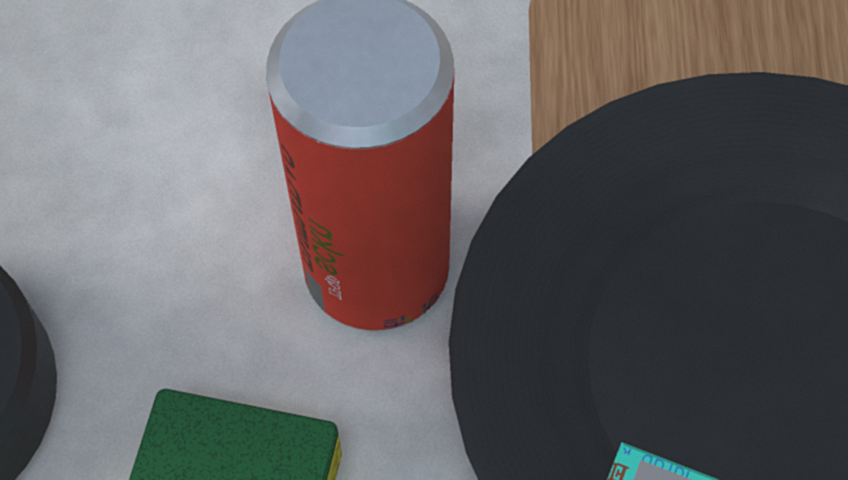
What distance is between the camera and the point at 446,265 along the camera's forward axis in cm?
47.6

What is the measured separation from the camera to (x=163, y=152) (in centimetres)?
52.0

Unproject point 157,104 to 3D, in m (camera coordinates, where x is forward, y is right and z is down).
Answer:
(0.530, -0.104, -0.053)

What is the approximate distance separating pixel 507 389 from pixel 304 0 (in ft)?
0.628

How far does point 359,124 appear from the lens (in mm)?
368

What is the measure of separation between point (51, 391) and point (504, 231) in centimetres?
16.7

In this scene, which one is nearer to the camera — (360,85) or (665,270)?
(360,85)

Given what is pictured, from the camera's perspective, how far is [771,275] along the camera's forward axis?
1.607 feet

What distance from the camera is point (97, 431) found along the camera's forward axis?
0.469 m

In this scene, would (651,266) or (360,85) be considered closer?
(360,85)

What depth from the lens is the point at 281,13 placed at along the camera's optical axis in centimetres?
55.0

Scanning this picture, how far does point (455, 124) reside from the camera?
1.724 ft

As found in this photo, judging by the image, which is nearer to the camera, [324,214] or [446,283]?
[324,214]

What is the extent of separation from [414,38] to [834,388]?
20.2 cm

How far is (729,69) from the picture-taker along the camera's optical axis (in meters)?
0.536

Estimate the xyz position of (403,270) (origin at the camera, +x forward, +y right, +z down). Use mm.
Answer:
(443, -7, 10)

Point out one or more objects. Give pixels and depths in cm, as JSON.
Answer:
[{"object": "can", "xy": [367, 155], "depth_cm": 37.3}]
